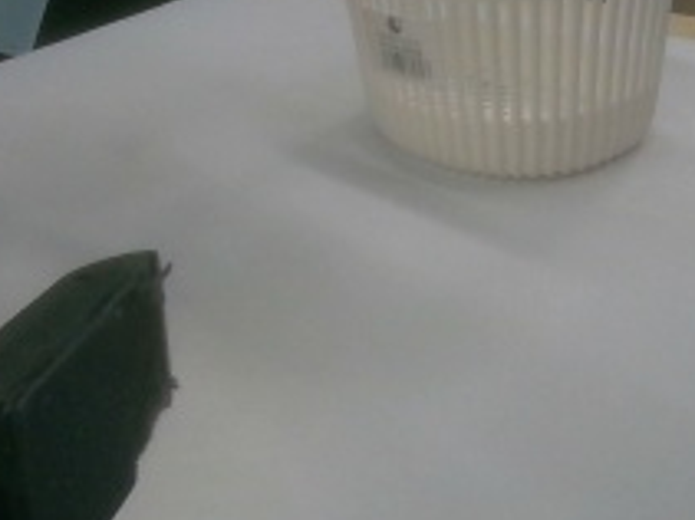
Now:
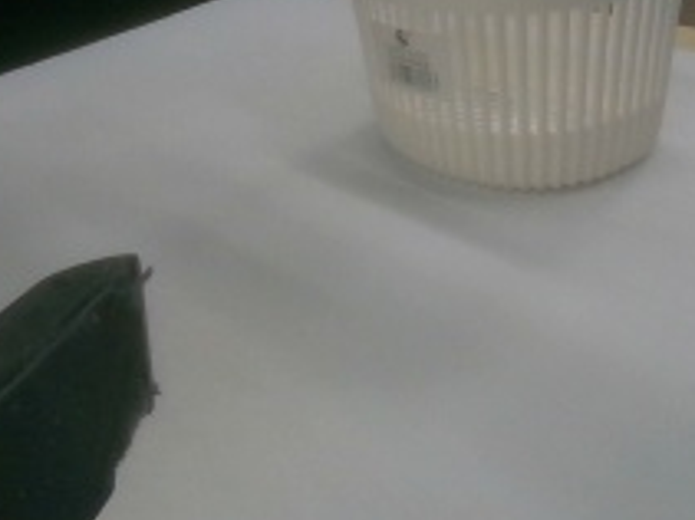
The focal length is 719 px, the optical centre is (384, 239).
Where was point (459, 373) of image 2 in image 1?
[453, 362]
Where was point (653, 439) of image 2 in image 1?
[647, 426]
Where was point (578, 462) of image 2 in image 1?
[572, 450]
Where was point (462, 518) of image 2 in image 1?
[457, 507]
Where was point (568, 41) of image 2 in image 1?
[561, 28]
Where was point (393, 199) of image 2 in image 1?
[386, 188]
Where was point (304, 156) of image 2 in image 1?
[297, 146]
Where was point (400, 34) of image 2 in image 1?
[392, 22]
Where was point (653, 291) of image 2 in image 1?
[647, 278]
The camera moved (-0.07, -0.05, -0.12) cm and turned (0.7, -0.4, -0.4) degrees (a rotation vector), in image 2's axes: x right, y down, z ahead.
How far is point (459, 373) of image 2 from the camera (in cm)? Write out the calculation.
Match in image 1: (453, 362)
Lens distortion: small
Corrected for the turn = (453, 362) rotated by (-0.7, 0.4, 0.4) degrees = (457, 372)
Disparity in x = 457 − 459 = -2 px, too small to triangulate
Depth by eye ≈ 23.8 cm
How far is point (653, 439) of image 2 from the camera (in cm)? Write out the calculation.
Match in image 1: (647, 426)
Lens distortion: small
Corrected for the turn = (647, 426) rotated by (-0.7, 0.4, 0.4) degrees = (652, 438)
Disparity in x = 652 − 653 = -1 px, too small to triangulate
Depth by eye ≈ 20.9 cm
